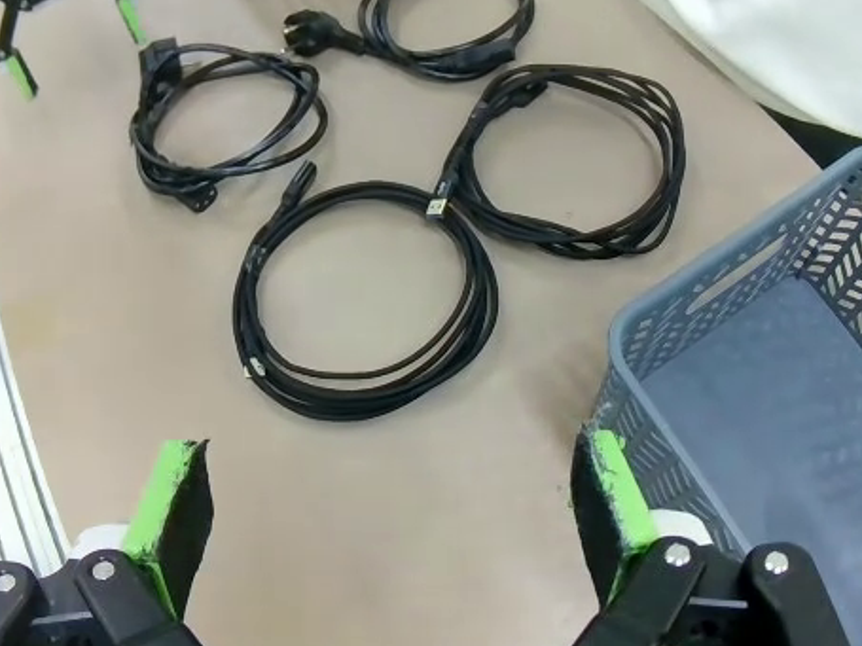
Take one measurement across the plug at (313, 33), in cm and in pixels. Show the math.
Physical size: about 5.3 cm
Endpoints: (283, 35), (347, 31)
Size in the image = sqrt((347 - 283)^2 + (35 - 31)^2) = 64 px
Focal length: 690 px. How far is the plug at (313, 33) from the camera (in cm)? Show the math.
Depth = focal length * physical size / size in the image = 690 * 5.3 / 64 = 57.1 cm
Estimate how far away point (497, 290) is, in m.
0.437
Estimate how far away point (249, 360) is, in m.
0.412
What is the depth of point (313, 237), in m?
0.466
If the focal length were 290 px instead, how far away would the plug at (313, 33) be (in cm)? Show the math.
Depth = focal length * physical size / size in the image = 290 * 5.3 / 64 = 24.0 cm
